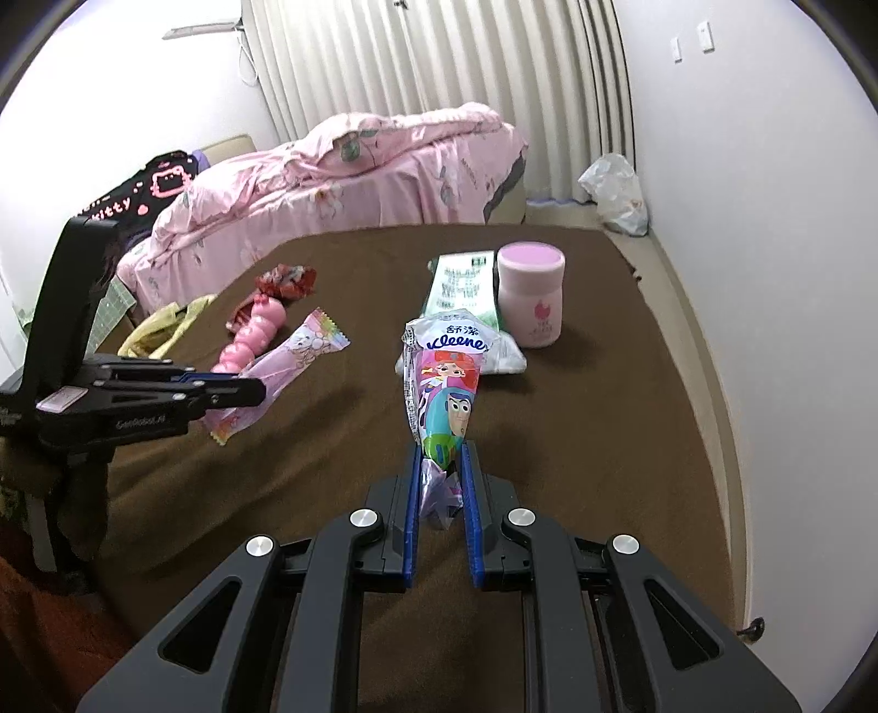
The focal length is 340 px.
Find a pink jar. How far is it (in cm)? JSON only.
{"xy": [531, 295], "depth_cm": 22.4}
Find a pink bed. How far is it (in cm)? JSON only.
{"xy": [357, 182], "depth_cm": 55.0}
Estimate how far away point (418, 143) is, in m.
0.60
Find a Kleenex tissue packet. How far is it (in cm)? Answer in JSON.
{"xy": [446, 379], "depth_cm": 13.3}
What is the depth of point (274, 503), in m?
0.17
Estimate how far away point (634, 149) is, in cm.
150.8
